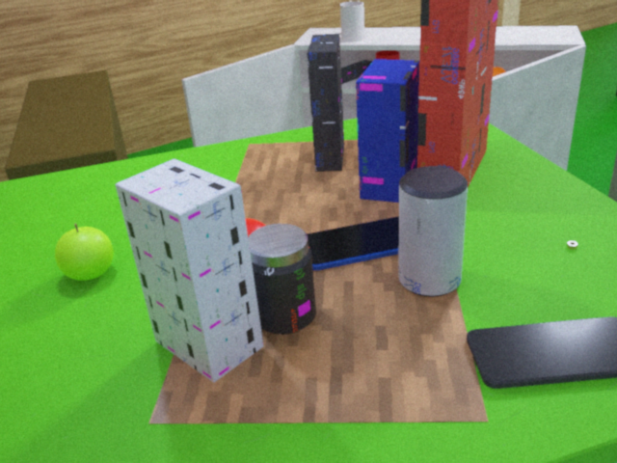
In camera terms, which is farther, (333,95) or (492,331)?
(333,95)

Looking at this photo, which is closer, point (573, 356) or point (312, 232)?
point (573, 356)

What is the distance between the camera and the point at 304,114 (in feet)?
7.265

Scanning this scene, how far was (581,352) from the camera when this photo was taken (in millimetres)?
547

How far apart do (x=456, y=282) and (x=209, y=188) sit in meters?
0.283

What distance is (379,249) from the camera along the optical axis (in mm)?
714

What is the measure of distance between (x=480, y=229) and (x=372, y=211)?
0.138 meters

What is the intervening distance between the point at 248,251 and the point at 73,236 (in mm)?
258

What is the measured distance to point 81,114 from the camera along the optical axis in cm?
202.1

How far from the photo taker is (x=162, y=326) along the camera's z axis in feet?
1.925

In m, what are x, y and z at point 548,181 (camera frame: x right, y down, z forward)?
(0.326, -0.068, 0.844)

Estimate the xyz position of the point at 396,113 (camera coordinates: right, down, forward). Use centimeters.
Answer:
(10.8, -14.4, 75.8)

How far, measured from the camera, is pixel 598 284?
64.4cm

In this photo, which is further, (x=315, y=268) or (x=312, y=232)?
(x=312, y=232)

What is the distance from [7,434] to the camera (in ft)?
1.731

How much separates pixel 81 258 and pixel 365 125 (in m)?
0.371

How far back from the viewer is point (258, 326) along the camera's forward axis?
582 millimetres
